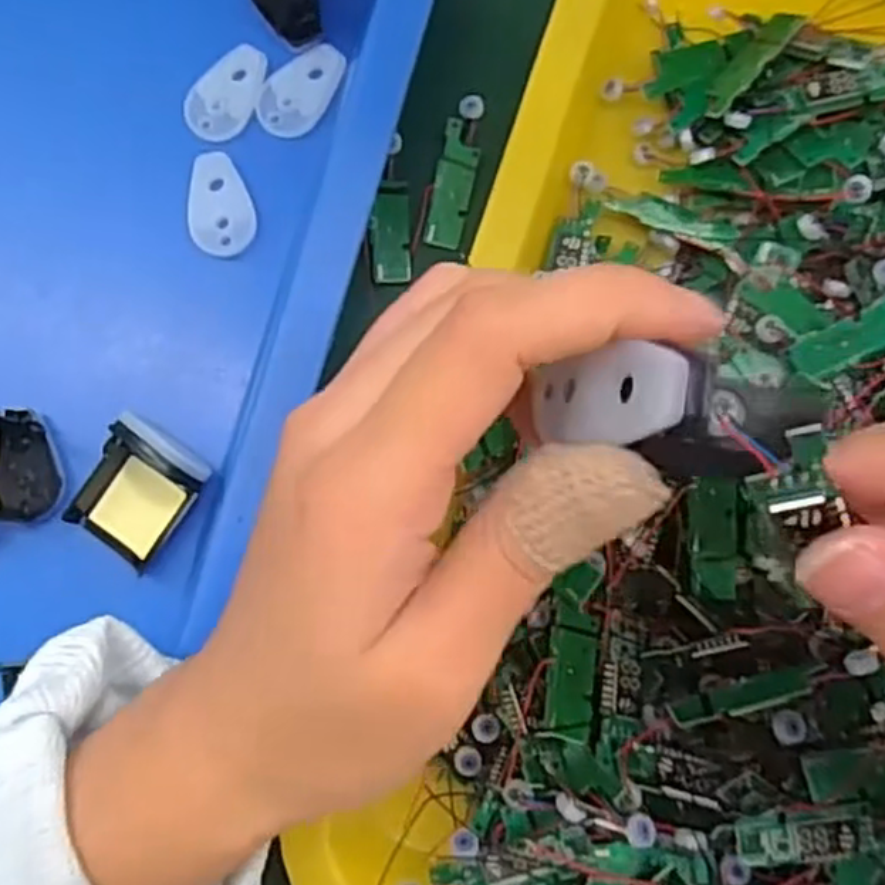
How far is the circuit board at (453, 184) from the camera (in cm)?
30.9
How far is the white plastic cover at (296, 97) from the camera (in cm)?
31.1
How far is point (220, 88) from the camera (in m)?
0.31
